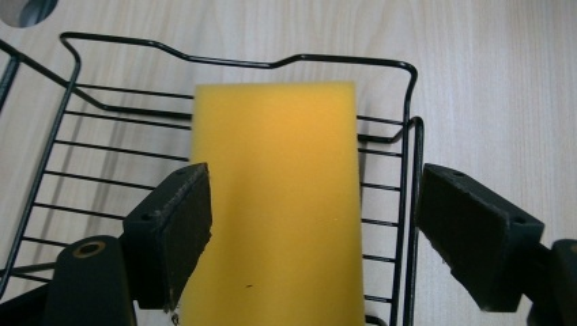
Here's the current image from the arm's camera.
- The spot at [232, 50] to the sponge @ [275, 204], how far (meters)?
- Around 0.133 metres, point to point.
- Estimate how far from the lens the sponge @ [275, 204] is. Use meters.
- The depth is 0.115 metres.
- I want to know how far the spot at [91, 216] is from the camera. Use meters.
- That's 0.183 metres.
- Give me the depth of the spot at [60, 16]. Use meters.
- It's about 0.215 metres away.
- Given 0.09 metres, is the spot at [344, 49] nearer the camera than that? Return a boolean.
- false
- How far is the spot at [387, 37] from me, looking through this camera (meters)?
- I'd say 0.201 metres.
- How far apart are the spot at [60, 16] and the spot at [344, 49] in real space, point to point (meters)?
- Estimated: 0.208 metres.
